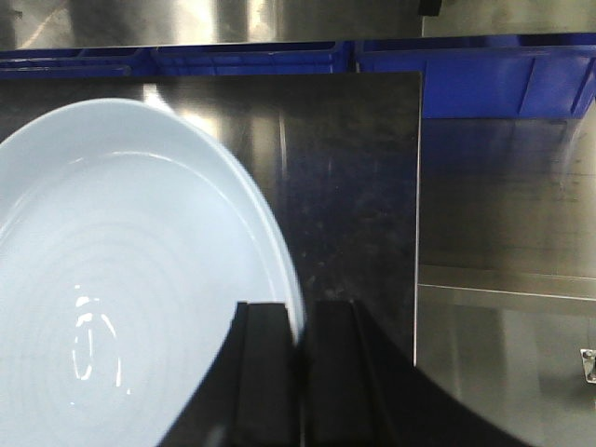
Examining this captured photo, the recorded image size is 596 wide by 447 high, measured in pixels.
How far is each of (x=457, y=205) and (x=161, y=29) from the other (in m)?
0.572

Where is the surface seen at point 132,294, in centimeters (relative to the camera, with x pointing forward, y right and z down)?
(17.1, -6.1, 3.2)

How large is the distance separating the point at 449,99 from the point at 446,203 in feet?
0.723

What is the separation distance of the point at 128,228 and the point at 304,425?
11.9 centimetres

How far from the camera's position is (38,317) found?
0.593 ft

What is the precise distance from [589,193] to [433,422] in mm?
861

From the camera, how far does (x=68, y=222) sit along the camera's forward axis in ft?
0.598

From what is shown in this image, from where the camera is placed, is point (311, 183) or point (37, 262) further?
point (311, 183)

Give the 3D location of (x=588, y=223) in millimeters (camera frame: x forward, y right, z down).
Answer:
(744, 465, 25)

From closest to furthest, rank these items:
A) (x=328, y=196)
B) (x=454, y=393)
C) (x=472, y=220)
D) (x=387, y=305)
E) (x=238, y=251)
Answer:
1. (x=238, y=251)
2. (x=387, y=305)
3. (x=328, y=196)
4. (x=472, y=220)
5. (x=454, y=393)

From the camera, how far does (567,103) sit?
86.4 centimetres

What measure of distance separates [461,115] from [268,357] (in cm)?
90.0

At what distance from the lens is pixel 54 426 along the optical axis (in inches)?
6.48

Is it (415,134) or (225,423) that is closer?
(225,423)

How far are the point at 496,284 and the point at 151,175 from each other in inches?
24.97

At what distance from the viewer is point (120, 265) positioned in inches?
6.83

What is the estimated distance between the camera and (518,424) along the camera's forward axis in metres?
0.929

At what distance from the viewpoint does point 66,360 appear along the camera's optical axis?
0.566ft

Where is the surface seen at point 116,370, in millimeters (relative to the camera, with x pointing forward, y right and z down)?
(166, -65, 58)

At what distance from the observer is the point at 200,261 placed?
0.164 metres

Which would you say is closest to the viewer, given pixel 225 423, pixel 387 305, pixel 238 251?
pixel 225 423

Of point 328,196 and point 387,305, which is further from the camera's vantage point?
point 328,196

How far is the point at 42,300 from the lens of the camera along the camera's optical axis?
182mm
